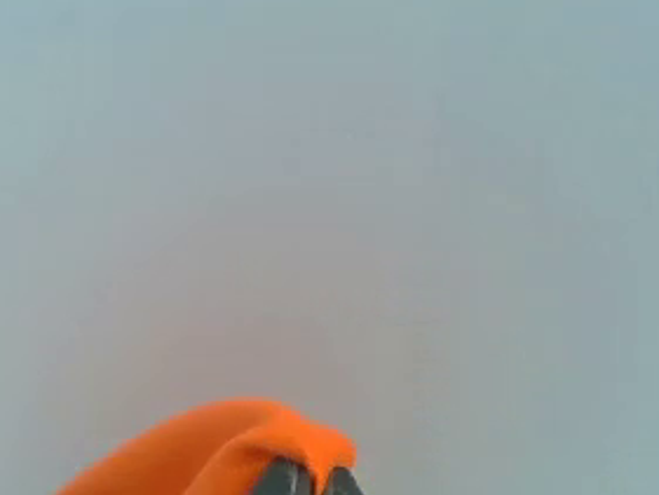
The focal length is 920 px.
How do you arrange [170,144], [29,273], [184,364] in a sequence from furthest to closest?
1. [184,364]
2. [29,273]
3. [170,144]

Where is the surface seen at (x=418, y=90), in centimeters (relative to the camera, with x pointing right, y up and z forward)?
(3.0, 5.2, 32.0)

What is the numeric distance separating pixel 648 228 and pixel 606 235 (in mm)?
16

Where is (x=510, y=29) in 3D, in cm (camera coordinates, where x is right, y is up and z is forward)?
(5.9, 7.0, 31.0)

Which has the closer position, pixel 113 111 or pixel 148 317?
pixel 113 111

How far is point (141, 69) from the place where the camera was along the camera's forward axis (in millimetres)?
316

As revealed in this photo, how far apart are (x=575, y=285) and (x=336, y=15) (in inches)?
5.50

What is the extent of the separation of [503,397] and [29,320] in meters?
0.200

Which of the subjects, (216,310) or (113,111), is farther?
(216,310)

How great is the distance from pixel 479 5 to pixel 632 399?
186mm

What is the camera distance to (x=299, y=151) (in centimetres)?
33.1

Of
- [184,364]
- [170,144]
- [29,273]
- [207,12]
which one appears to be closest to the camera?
[207,12]

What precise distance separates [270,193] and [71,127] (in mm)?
73

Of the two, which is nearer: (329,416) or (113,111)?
(113,111)

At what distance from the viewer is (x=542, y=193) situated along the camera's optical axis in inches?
13.40

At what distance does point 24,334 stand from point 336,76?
0.543 feet

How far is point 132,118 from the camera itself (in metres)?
0.324

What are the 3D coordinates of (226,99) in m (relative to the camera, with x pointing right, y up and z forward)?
(-0.035, 0.049, 0.321)

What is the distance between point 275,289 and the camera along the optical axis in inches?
14.24

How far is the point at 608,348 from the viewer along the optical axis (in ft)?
1.240

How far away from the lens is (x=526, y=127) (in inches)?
12.88

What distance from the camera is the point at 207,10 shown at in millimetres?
307

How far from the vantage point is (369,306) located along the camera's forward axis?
0.366 meters
